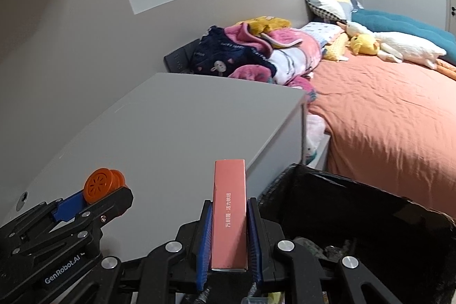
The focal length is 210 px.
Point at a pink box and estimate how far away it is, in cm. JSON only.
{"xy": [230, 194], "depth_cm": 11.7}
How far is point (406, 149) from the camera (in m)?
0.566
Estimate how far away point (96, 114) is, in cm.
53.0
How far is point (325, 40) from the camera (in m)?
1.069
